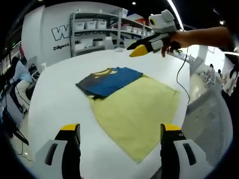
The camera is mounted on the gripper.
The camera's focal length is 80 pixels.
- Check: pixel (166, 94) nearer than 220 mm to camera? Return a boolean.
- false
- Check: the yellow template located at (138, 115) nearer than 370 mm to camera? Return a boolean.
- true
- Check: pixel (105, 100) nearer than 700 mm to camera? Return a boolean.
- true
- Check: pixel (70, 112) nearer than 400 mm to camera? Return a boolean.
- true
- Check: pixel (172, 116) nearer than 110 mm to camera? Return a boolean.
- false
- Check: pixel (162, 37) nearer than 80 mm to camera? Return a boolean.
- false
